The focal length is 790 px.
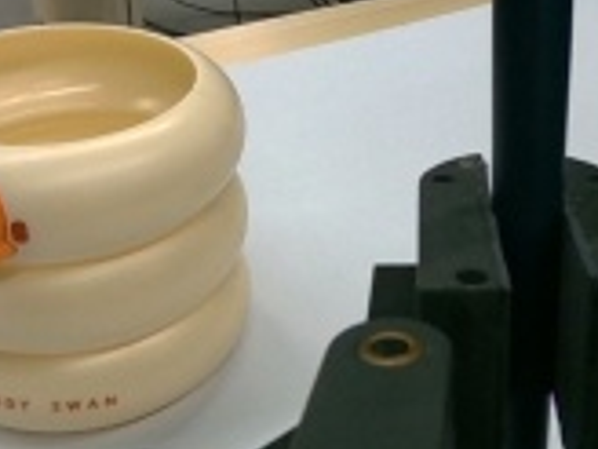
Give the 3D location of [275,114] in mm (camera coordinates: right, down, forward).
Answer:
(-12, -59, 432)

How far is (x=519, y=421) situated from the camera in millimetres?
103

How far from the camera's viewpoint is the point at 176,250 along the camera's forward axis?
237 millimetres

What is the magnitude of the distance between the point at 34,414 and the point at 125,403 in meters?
0.024

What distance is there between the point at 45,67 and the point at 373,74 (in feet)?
0.782

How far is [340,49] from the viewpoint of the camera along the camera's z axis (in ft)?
1.646

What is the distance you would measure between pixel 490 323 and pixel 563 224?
0.021 m

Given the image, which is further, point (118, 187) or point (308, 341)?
point (308, 341)

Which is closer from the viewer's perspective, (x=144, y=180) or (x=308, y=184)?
(x=144, y=180)

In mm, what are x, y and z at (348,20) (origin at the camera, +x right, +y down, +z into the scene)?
(37, -155, 595)

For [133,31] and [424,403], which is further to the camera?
[133,31]

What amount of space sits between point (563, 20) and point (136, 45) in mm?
202

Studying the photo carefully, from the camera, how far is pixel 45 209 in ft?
0.678

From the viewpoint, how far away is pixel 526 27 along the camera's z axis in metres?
0.087

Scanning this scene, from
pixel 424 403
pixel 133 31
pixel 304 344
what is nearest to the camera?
pixel 424 403

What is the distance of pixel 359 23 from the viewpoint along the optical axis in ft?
1.938

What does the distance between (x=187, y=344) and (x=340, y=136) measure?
186 mm

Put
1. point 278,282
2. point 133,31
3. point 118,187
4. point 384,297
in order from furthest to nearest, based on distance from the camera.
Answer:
1. point 278,282
2. point 133,31
3. point 118,187
4. point 384,297

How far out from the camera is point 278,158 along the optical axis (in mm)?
395

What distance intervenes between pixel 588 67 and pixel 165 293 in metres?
0.358

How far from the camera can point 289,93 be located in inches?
17.86

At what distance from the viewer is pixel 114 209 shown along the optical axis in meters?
0.214

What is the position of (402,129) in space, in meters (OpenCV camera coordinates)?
(0.056, -0.051, 0.422)
